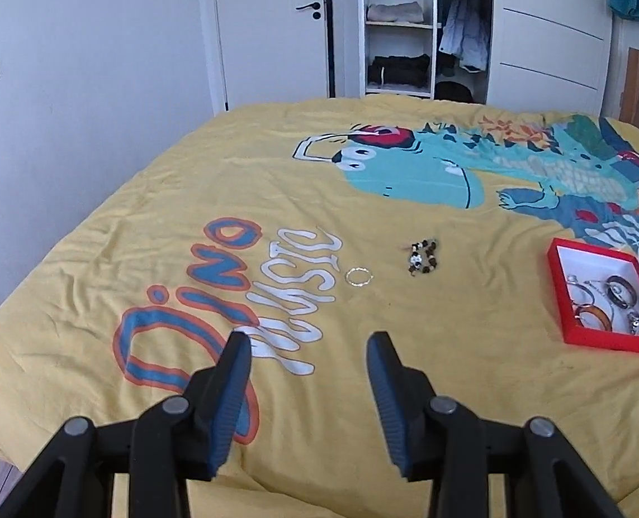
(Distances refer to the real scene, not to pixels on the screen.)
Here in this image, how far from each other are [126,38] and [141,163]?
732 millimetres

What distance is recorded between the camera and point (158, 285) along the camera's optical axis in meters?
0.49

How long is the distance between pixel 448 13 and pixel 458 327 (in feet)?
5.50

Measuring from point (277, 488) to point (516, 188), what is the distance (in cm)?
76.1

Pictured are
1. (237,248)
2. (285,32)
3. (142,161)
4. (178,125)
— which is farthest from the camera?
(178,125)

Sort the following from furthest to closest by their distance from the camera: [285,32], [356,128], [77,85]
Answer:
[285,32], [77,85], [356,128]

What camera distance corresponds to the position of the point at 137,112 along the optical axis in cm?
158.1

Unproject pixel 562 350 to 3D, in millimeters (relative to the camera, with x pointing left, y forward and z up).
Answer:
(-334, 373, -127)

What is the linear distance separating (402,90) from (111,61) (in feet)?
5.07

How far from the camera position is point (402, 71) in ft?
5.30

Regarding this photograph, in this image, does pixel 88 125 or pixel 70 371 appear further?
pixel 88 125

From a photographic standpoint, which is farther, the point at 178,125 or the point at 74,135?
the point at 178,125

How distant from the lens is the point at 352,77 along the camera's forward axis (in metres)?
1.99

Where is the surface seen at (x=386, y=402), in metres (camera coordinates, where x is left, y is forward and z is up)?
(-0.018, 0.087, -0.039)

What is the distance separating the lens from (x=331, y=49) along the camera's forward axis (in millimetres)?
1864

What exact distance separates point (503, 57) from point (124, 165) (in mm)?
2045

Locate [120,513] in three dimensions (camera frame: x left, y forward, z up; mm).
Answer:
(184, 214, -243)

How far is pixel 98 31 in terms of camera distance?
113.2cm

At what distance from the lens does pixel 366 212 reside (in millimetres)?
637

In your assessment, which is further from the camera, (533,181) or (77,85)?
(77,85)

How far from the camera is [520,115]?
1151 millimetres

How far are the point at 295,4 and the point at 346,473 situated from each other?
2.27 m

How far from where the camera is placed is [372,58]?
1749 millimetres
